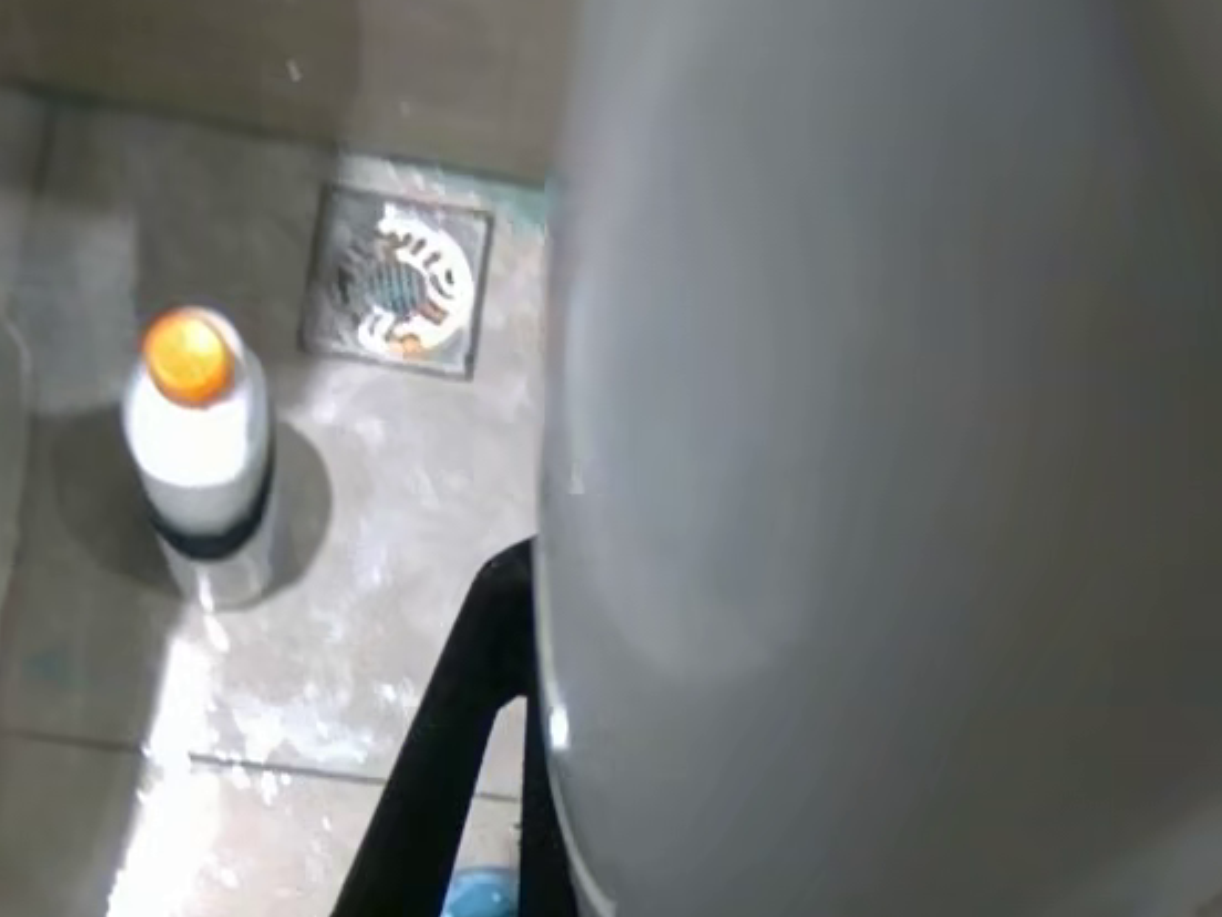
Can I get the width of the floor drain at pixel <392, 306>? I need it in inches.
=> I'd put it at 4.1 inches.
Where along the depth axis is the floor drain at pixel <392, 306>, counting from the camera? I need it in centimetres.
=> 86.9 centimetres from the camera.
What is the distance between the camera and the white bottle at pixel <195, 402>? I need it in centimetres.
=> The camera is 54.6 centimetres from the white bottle at pixel <195, 402>.
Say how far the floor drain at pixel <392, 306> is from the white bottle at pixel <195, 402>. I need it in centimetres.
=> Close to 34.6 centimetres.
